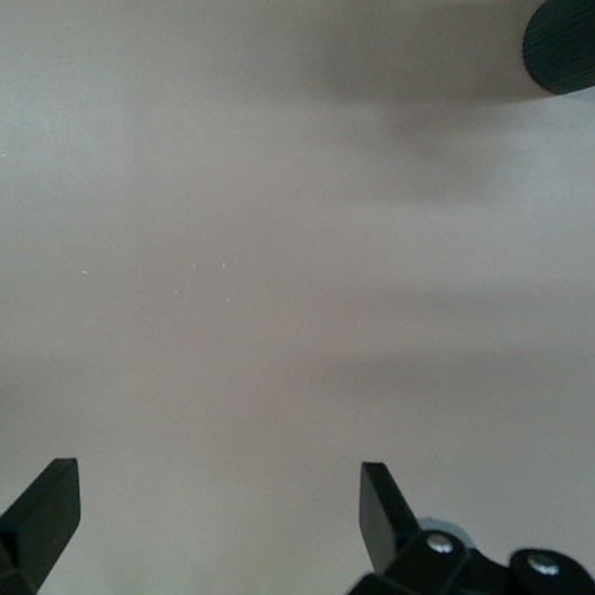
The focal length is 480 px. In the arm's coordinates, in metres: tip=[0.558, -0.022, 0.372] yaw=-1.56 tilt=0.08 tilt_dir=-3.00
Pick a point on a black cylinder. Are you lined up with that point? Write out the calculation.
Black cylinder: pixel (581, 44)
Spot straight below the gripper: (239, 286)
Offset right in the image: about 0.286 m
Offset up in the image: about 0.218 m
Image right, in the arm's axes = (cos(yaw), sin(yaw)) = (cos(-1.56), sin(-1.56)) = (0.011, -1.000)
Image up, in the arm's axes = (-sin(yaw), cos(yaw)) = (1.000, 0.011)
Move = offset right * image right + offset up * image up = 0.286 * (0.011, -1.000) + 0.218 * (1.000, 0.011) = (0.221, -0.284) m
Target = tip + move = (0.558, -0.022) + (0.221, -0.284) = (0.779, -0.306) m
Length of the move = sqrt(0.221^2 + (-0.284)^2) = 0.360 m
Lined up (within 0.02 m)? 0.360 >= 0.02, so no
